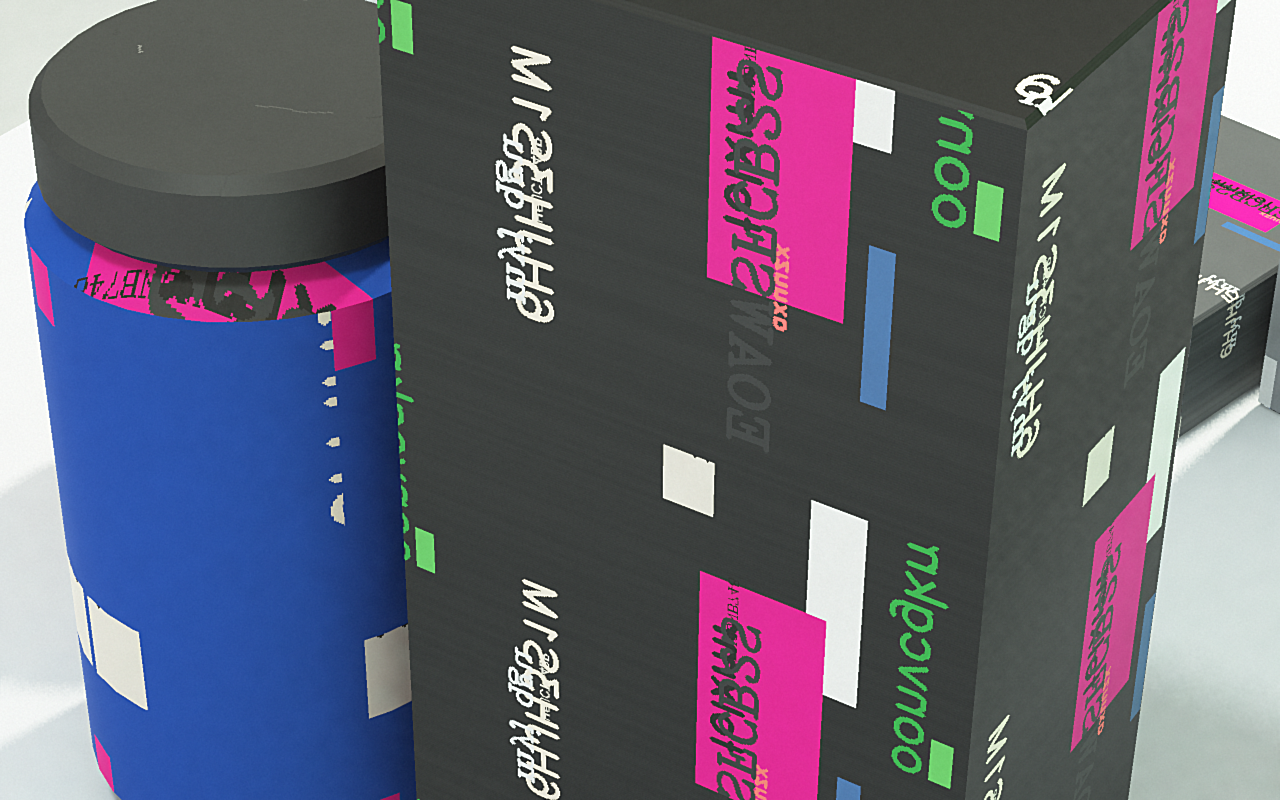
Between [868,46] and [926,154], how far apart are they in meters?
0.015

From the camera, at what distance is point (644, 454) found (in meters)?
0.361

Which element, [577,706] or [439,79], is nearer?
[439,79]

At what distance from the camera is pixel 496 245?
0.358m

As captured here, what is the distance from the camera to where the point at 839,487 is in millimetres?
345

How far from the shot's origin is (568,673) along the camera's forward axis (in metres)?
0.389

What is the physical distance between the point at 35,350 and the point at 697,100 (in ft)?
0.893

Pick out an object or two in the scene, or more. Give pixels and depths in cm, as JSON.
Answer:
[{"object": "jar", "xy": [226, 397], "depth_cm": 39.5}]

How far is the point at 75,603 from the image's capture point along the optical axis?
0.443 m

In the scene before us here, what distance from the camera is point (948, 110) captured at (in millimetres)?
310

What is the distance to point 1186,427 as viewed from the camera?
0.546 metres

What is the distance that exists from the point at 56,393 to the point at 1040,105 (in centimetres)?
16.8

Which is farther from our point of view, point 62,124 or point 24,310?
point 24,310

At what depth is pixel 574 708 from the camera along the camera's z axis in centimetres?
39.2

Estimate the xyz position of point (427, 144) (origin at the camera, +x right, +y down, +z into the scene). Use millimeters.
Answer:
(-26, -32, 356)

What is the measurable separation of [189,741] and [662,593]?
0.097m

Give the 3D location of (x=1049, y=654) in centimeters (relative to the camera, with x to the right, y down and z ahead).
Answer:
(5.2, 3.3, 36.9)
